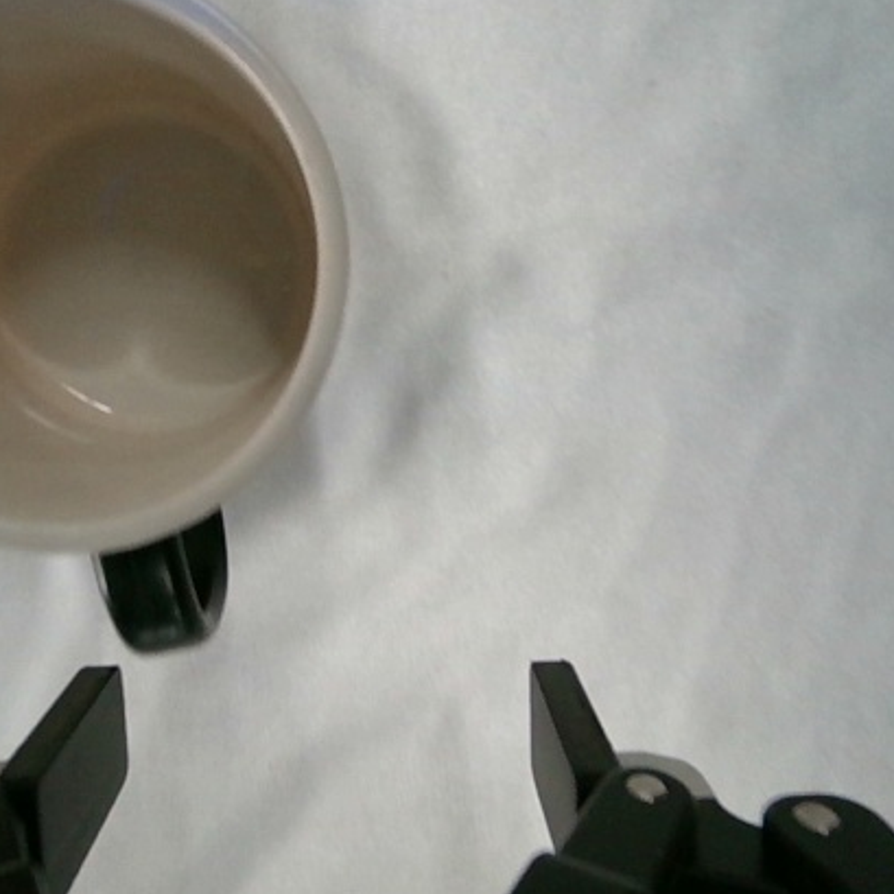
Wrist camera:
How far ahead of your fingertips is the mug at 38,245, counting only the way the gripper faces?
A) 5.9cm B) 4.0cm
Answer: A
Tell me the horizontal and vertical moves to align the end effector with the mug at 38,245.
A) left 7.5cm, up 8.7cm B) right 7.5cm, up 8.7cm C) left 7.5cm, down 8.7cm D) right 7.5cm, down 8.7cm
Answer: A
